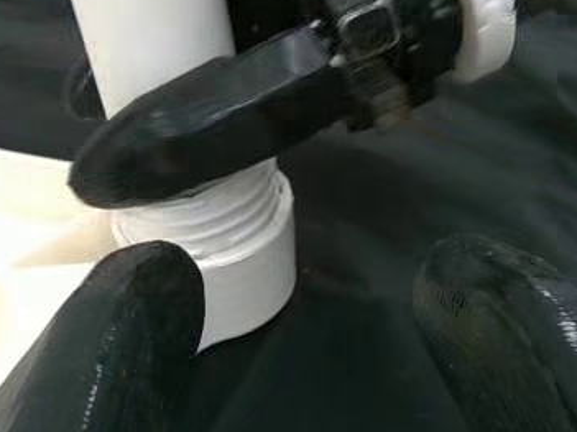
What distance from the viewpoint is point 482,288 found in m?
0.081

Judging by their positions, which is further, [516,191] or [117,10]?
[516,191]

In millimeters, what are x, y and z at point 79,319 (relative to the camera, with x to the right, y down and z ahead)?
(-22, 11, 72)

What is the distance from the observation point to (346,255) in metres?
0.246

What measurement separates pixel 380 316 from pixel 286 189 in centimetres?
5.3

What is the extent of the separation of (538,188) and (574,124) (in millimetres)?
52

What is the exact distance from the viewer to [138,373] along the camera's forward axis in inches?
2.76

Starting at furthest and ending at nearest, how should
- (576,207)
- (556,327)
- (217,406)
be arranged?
1. (576,207)
2. (217,406)
3. (556,327)

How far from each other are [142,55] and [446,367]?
0.105 metres

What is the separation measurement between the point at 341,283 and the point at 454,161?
0.089m

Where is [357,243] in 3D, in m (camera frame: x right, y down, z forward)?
(0.025, 0.010, 0.250)

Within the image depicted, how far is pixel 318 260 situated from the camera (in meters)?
0.244

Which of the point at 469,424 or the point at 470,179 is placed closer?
the point at 469,424

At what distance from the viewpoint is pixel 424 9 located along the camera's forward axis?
5.95 inches

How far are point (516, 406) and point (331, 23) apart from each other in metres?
0.100

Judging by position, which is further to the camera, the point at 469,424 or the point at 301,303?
the point at 301,303

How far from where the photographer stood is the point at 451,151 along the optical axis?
29.7 centimetres

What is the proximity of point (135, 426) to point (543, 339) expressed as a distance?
0.042 metres

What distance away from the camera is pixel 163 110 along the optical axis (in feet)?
0.506

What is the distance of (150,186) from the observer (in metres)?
0.159

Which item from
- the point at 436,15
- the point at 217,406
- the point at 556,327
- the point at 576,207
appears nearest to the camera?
the point at 556,327

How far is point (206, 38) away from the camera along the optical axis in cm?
16.3

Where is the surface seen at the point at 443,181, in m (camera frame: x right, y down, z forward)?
(0.063, -0.014, 0.281)
